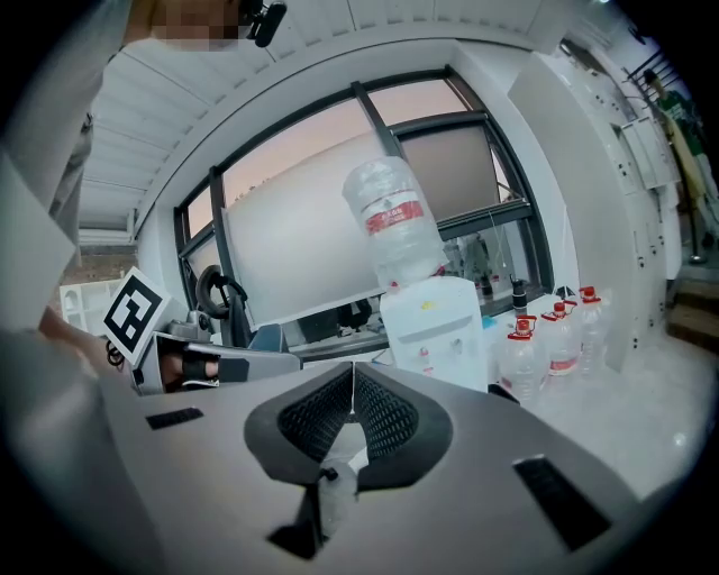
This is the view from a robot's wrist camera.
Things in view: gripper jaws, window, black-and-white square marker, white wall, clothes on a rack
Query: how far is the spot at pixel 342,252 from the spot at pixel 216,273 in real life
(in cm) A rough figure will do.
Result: 90
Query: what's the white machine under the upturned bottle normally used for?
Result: It's used for dispensing drinking water.
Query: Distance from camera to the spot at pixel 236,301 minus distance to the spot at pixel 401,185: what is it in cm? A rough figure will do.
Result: -12
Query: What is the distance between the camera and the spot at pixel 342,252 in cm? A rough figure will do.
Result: 126
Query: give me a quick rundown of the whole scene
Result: Fisheye view of a bright indoor room, with dark gripper jaws at the bottom center and a large dark-framed window behind. Clear bottles with red tops stand on the right, and someone's arm and a second device with a black-and-white square marker are on the left. Clothes hang at the far right edge.
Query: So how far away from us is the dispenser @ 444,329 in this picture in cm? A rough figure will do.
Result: 49
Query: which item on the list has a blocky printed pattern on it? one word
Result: Marker
